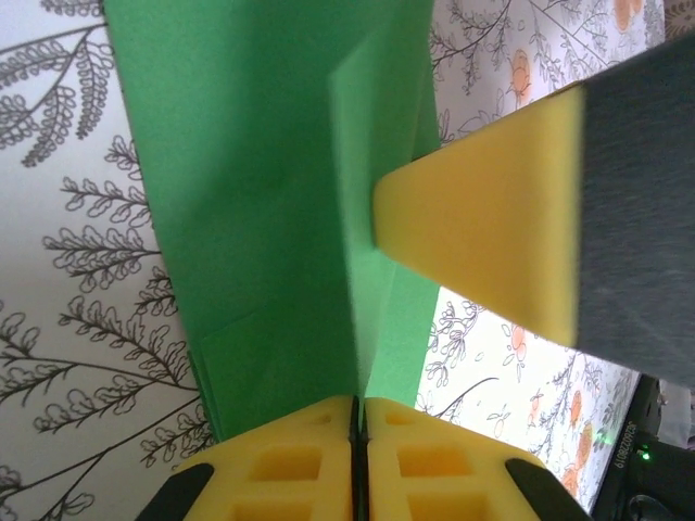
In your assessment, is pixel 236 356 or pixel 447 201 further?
pixel 236 356

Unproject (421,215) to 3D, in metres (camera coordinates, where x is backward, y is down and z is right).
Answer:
(-0.079, -0.008, 0.013)

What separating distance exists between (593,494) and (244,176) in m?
0.348

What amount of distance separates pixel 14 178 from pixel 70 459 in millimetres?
49

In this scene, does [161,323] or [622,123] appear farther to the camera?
[161,323]

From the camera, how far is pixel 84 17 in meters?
0.071

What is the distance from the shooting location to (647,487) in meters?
0.320

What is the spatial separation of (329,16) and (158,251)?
0.071 m

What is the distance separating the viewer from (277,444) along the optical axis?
7.0 centimetres

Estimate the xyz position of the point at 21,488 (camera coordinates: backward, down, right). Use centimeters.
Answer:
(-6.9, 3.7, -5.4)

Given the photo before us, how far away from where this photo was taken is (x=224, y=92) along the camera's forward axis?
89mm

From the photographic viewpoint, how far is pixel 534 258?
57mm

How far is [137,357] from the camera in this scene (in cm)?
8.0

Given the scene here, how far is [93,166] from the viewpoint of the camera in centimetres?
7.4

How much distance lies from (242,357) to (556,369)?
0.202 meters

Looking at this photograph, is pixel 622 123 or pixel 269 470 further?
pixel 269 470

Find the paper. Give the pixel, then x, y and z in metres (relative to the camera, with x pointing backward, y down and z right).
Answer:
[251,217], at (-0.095, -0.010, -0.023)

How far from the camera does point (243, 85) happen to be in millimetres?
92
